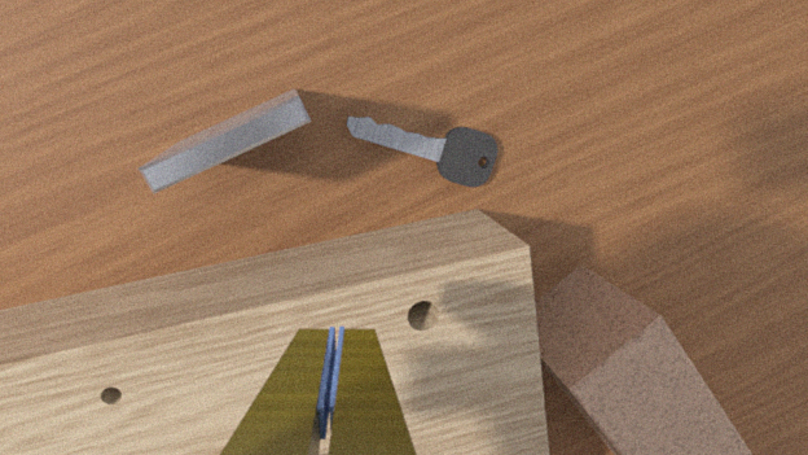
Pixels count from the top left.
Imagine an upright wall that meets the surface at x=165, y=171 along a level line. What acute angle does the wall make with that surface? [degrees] 90°
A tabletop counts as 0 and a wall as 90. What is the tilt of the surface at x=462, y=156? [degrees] 0°
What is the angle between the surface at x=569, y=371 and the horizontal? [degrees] 90°
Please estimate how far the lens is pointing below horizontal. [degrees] 70°
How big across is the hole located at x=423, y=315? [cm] 0.9cm
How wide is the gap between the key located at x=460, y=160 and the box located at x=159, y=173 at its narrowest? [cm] 1.4cm
